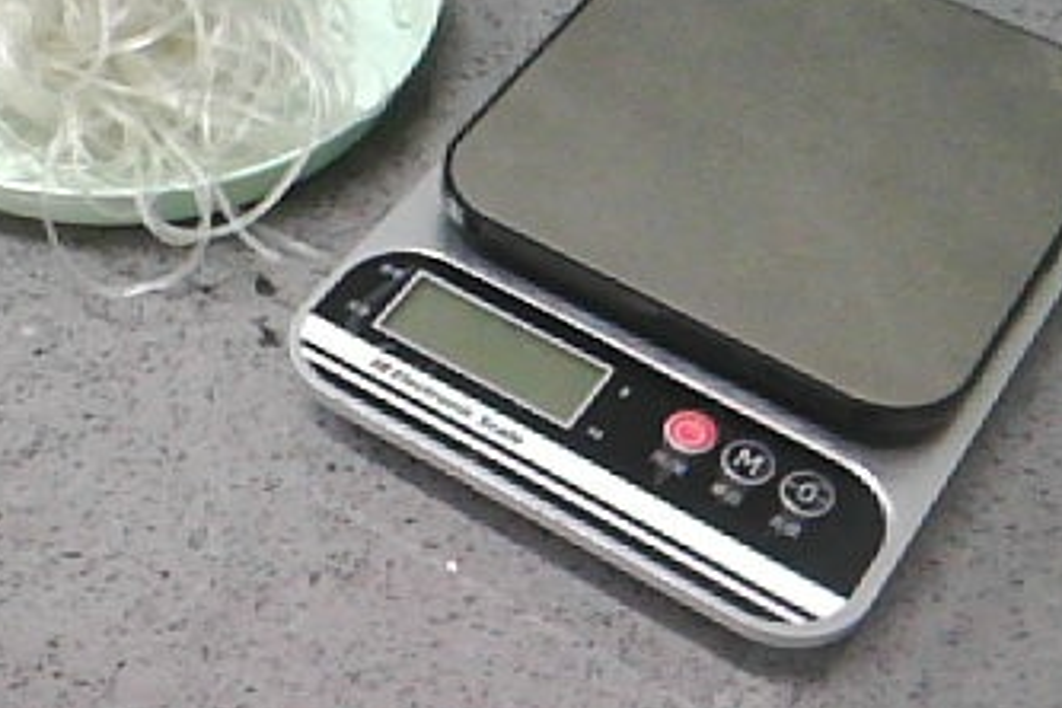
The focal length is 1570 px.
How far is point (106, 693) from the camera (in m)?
0.342
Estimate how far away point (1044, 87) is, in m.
0.404
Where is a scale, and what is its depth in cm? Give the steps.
Position in the image: (712, 291)
Edge pixels: (491, 101), (994, 403)
Apparent size = sqrt((994 - 491)^2 + (403 - 101)^2) = 587 px
True size: about 14.1 cm
Distance = focal length * true size / apparent size = 1570 * 14.1 / 587 = 37.7 cm
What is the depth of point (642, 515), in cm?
34.7
